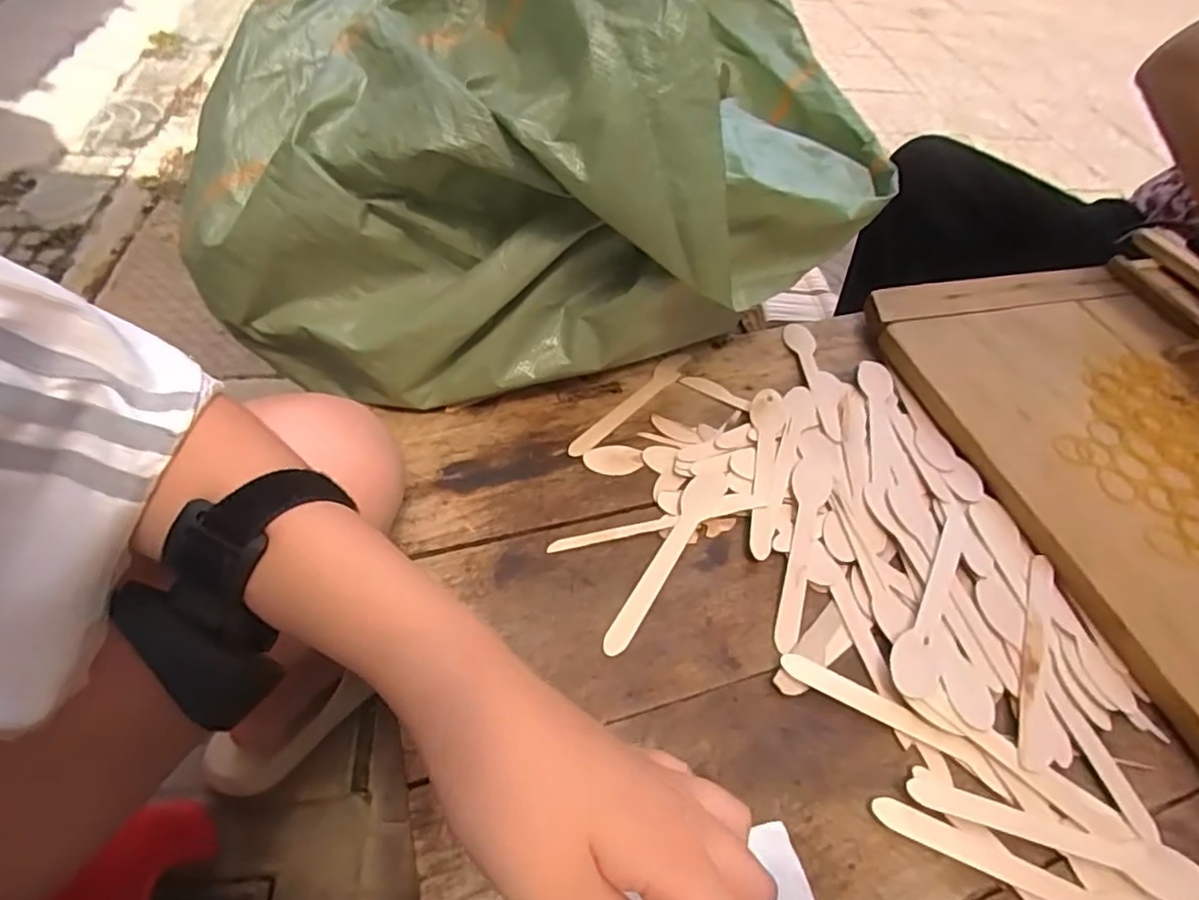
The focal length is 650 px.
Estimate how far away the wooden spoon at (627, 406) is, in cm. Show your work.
Edge pixels: (574, 457), (687, 354)
Actual size parallel to the image plane ≈ 12.6 cm
Size in the image = sqrt((687 - 574)^2 + (457 - 354)^2) = 153 px
Distance from the camera = focal length * actual size / size in the image = 650 * 12.6 / 153 = 53.5 cm
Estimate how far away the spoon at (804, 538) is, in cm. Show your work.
Edge pixels: (813, 455), (790, 652)
Actual size parallel to the image plane ≈ 13.7 cm
Size in the image = sqrt((813 - 790)^2 + (652 - 455)^2) = 198 px
Distance from the camera = focal length * actual size / size in the image = 650 * 13.7 / 198 = 45.0 cm
